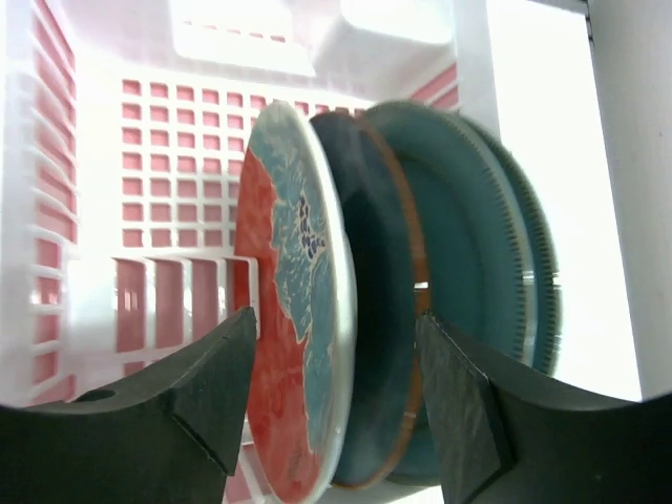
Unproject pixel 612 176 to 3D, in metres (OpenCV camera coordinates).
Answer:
(0.391, -0.117, 0.594)

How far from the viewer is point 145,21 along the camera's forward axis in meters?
0.280

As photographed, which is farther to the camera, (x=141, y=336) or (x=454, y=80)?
(x=454, y=80)

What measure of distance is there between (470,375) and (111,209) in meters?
0.306

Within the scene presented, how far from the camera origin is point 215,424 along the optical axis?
0.098 m

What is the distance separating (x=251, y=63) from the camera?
1.099ft

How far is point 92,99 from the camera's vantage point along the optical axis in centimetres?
30.7

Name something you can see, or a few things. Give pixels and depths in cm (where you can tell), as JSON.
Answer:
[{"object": "red plate", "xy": [294, 315]}, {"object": "dish rack", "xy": [158, 137], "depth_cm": 32.8}]

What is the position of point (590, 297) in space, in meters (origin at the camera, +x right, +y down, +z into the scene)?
(0.311, 0.051, 0.516)

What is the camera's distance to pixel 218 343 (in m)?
0.107

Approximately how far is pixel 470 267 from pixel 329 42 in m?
0.228

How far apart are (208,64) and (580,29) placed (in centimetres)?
52.8

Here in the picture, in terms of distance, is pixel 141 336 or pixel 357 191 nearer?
pixel 357 191

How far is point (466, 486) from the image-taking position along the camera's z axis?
90mm

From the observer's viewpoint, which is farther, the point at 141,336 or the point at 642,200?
the point at 642,200

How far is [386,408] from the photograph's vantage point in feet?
0.566

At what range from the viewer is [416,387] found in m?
0.161

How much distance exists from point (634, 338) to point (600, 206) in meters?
0.202
